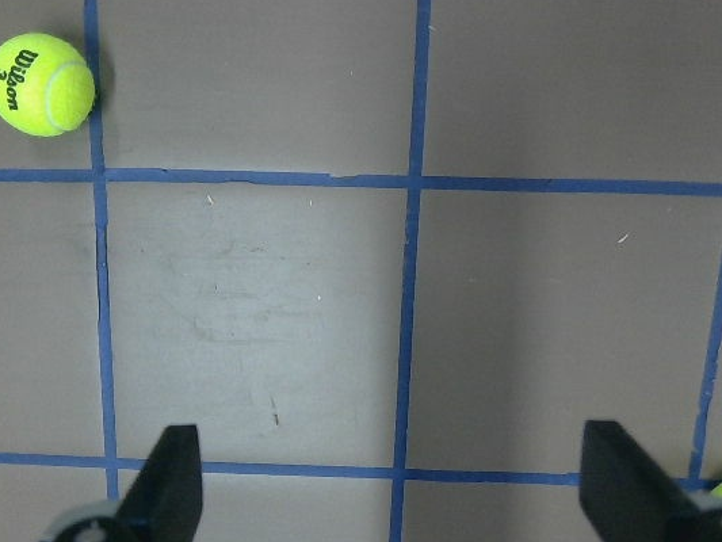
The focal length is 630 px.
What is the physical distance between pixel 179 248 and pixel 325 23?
199mm

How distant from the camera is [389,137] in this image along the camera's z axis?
471mm

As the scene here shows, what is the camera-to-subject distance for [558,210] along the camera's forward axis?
0.480m

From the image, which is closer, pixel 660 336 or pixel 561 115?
pixel 561 115

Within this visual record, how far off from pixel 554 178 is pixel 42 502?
49.4 cm

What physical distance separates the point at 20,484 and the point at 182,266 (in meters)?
0.238

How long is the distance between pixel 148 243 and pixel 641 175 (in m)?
0.375

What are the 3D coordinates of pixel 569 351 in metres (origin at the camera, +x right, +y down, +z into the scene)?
(0.164, 0.063, 0.501)

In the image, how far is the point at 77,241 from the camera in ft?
1.592

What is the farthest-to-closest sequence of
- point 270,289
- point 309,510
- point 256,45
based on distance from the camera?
point 309,510 → point 270,289 → point 256,45

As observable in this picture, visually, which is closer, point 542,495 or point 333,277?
point 333,277

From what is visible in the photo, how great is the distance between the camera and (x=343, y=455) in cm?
51.7

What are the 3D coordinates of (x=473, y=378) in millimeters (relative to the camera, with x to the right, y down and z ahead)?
(89, 86, 505)

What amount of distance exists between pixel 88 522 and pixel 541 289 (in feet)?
1.421

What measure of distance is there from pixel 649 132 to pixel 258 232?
0.299 metres

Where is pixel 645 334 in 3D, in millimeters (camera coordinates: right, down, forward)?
(221, 49, 498)

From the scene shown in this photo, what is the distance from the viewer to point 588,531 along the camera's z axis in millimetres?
529

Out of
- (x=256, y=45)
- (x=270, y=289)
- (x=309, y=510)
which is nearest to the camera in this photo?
(x=256, y=45)

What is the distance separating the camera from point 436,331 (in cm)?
49.8

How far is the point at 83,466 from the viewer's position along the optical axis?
1.704ft

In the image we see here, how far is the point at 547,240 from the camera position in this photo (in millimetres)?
485

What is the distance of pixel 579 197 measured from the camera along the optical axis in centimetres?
47.9

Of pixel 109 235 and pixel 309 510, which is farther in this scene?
pixel 309 510
